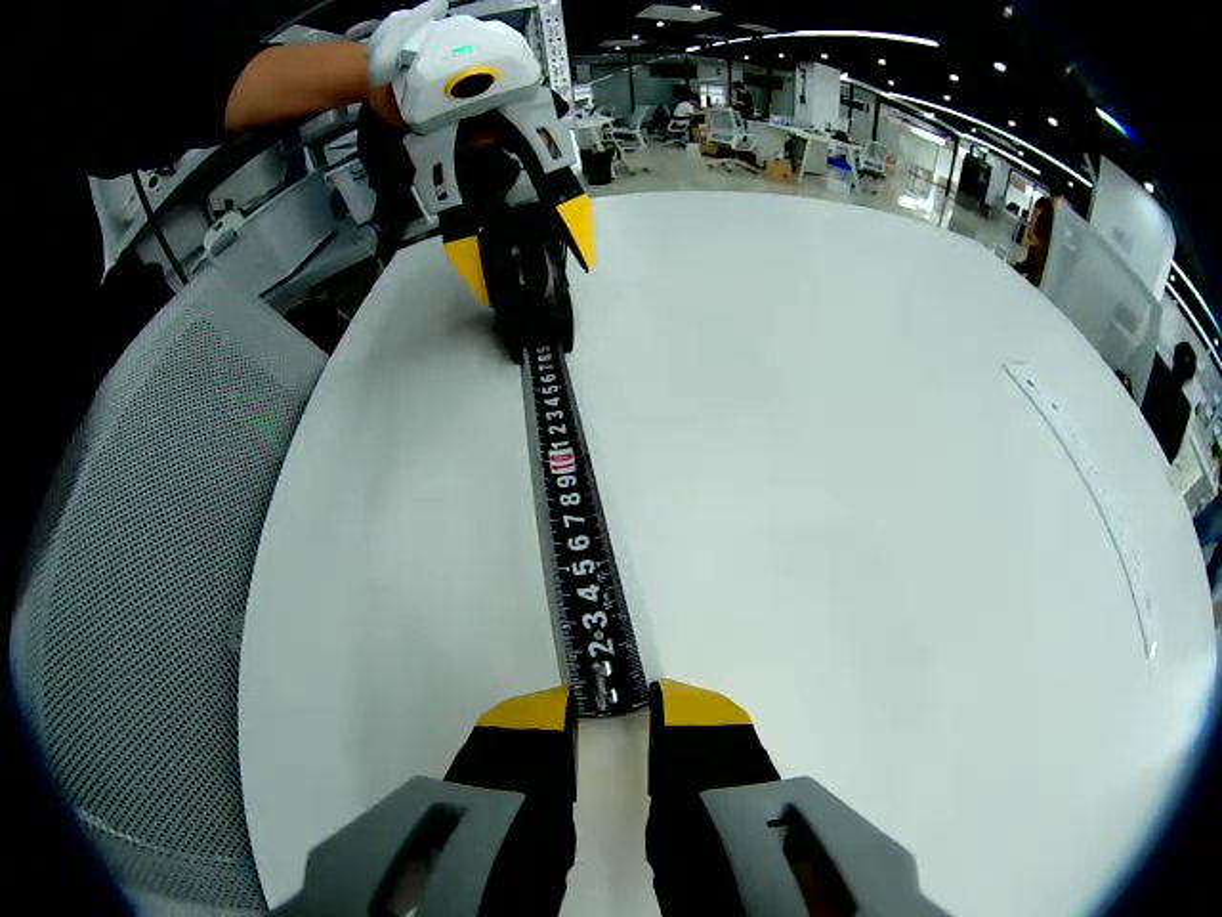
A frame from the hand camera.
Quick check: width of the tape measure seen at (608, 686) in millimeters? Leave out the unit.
25
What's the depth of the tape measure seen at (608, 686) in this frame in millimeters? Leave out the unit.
113
